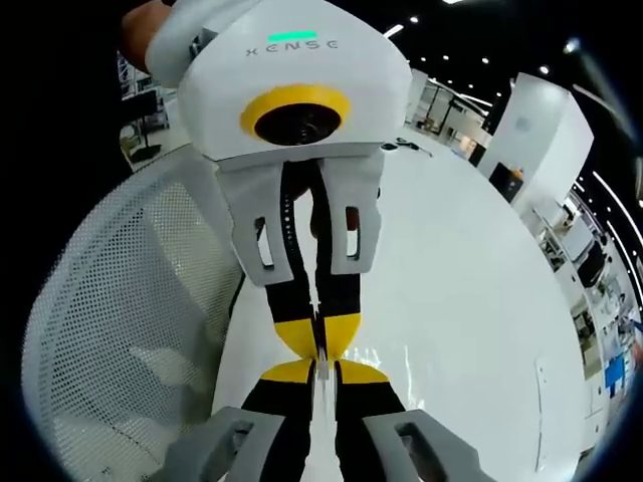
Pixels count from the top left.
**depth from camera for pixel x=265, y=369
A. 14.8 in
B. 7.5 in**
B

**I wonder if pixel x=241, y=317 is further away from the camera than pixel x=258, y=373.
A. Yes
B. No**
A

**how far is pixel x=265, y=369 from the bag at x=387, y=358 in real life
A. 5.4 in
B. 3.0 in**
A

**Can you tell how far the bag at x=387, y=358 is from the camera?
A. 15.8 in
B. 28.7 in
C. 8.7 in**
C

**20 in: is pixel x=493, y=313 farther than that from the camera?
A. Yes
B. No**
B

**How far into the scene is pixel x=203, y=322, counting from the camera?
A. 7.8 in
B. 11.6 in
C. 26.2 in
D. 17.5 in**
A

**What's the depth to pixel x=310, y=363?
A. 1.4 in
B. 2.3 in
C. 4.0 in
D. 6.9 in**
C

